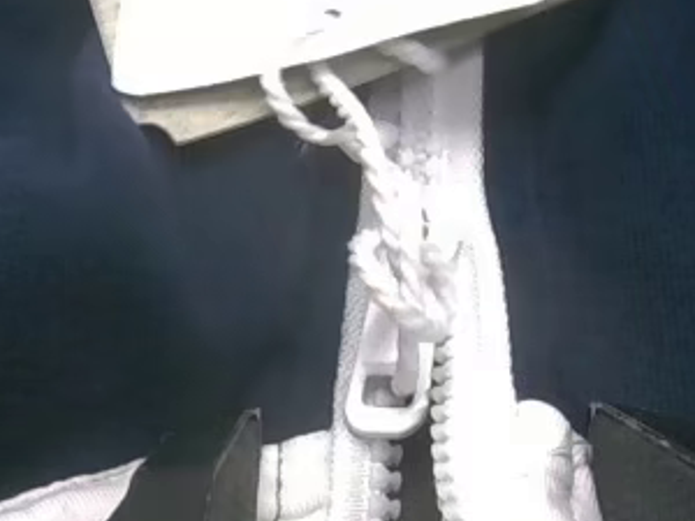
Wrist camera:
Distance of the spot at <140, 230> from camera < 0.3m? yep
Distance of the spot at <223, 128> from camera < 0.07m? nope
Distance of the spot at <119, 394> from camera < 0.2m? yep
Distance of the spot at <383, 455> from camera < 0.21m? yep
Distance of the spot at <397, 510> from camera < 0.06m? nope
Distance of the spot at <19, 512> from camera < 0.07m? nope
